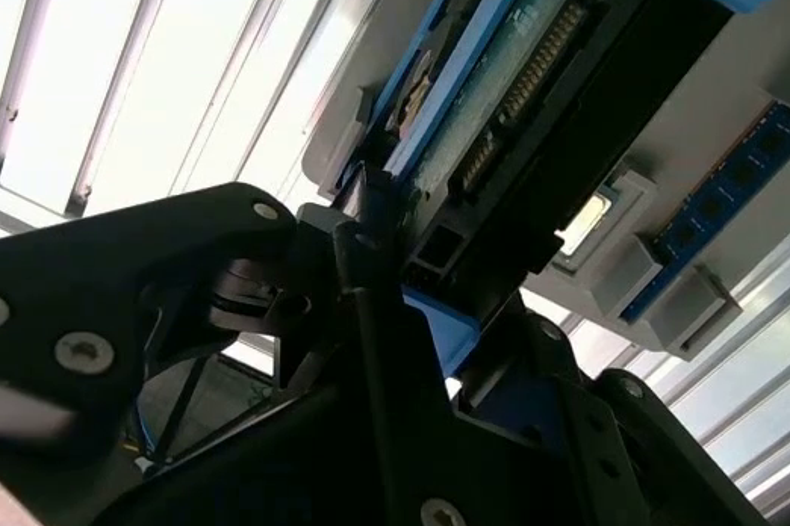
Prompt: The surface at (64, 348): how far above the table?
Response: 0.202 m.

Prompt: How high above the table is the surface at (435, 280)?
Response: 0.157 m.

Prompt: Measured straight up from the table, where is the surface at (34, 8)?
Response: 0.000 m.

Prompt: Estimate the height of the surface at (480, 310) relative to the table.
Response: 0.158 m.

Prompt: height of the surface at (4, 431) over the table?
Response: 0.210 m.

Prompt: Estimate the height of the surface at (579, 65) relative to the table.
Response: 0.158 m.

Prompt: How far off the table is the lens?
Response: 0.253 m.

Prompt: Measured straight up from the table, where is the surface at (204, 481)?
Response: 0.211 m.

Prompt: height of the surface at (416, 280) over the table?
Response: 0.157 m.

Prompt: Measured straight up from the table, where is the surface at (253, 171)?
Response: 0.000 m.

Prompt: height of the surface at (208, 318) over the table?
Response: 0.171 m.

